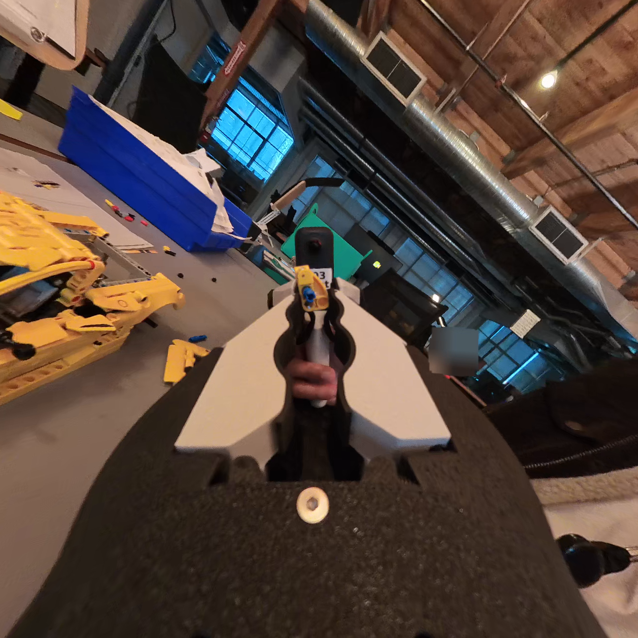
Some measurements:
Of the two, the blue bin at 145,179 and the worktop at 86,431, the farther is the blue bin.
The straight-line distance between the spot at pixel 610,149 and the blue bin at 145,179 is 423 cm.
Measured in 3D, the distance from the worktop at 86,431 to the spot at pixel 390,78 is 393 cm.
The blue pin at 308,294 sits 13 cm from the camera.
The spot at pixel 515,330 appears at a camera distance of 342 cm.
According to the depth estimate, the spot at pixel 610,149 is 271 cm from the camera.
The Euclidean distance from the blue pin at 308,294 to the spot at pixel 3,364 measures 14 cm.
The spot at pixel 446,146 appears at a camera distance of 313 cm.
